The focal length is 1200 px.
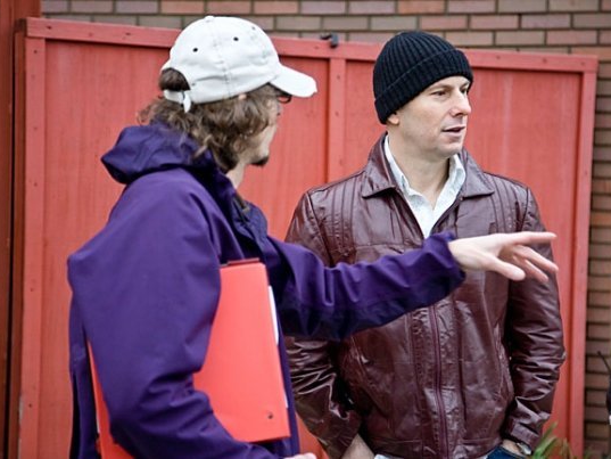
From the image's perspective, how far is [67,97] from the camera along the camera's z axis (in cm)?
501

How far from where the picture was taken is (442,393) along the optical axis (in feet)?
10.6

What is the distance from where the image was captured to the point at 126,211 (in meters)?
2.11

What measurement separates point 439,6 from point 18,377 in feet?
8.93

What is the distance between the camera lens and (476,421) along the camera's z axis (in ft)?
10.7

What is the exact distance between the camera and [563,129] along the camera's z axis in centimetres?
574

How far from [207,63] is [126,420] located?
0.73m

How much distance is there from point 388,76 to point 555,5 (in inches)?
107

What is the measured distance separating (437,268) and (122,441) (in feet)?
2.65

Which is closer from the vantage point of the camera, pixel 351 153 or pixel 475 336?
pixel 475 336

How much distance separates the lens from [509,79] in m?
5.69

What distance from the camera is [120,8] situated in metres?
6.00

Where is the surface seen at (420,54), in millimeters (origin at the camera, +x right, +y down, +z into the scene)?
(328, -501, 3417)

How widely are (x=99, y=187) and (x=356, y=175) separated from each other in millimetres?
1899

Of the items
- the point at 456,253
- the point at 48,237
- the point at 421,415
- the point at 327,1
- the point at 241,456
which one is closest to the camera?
the point at 241,456

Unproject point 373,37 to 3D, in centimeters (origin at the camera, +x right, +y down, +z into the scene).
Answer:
(34, -96, 598)

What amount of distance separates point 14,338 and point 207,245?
312cm

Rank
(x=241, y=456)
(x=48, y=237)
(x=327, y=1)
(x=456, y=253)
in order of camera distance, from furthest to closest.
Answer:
(x=327, y=1), (x=48, y=237), (x=456, y=253), (x=241, y=456)

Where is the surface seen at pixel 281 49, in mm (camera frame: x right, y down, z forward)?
(-106, -795, 5290)

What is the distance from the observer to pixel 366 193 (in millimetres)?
3363

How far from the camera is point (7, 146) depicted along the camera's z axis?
4962 millimetres

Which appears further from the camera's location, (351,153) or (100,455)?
(351,153)
